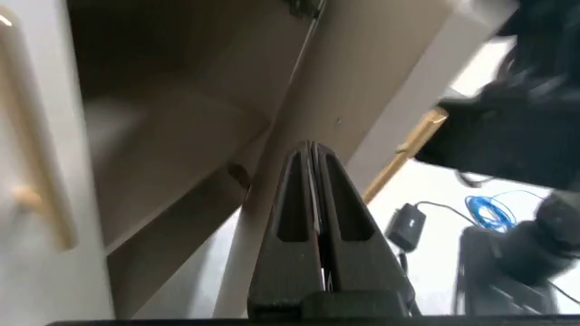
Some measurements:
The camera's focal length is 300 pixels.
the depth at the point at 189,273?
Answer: Approx. 74.7 centimeters
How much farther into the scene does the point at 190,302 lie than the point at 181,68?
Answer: Approx. 11.1 centimeters
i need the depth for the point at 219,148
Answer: Approx. 45.2 centimeters
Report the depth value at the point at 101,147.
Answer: Approx. 38.6 centimeters
